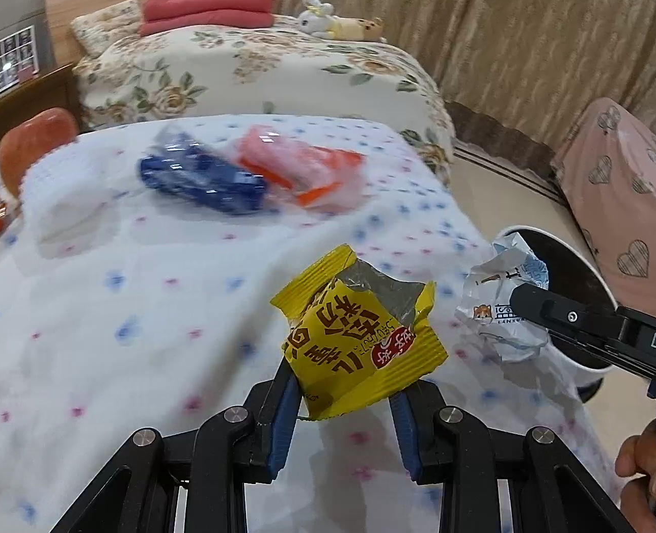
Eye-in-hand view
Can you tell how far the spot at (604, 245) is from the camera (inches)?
45.2 in

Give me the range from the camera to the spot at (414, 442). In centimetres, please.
7.0 cm

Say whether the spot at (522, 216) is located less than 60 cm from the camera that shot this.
nope

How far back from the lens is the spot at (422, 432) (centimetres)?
7.1 cm

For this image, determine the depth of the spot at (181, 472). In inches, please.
2.4 in

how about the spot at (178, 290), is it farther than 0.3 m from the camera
nope

